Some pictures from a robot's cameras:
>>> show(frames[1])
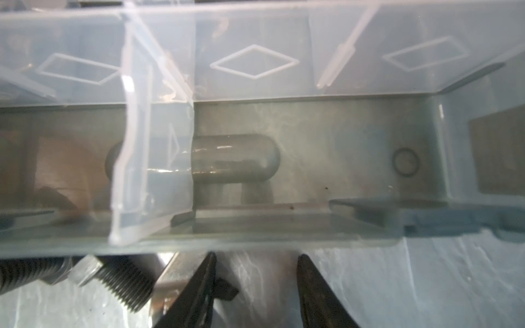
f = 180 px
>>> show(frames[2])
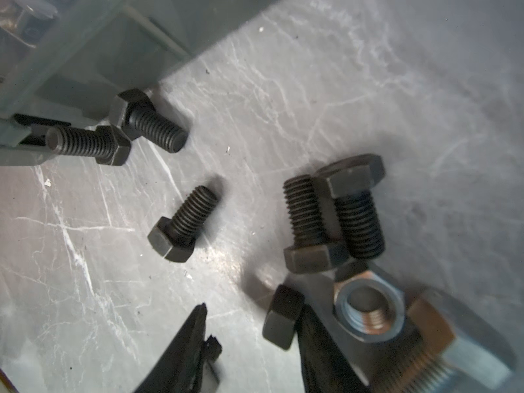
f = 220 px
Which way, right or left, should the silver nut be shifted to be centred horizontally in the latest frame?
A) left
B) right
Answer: A
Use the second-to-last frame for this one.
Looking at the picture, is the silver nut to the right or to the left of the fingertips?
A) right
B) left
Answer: B
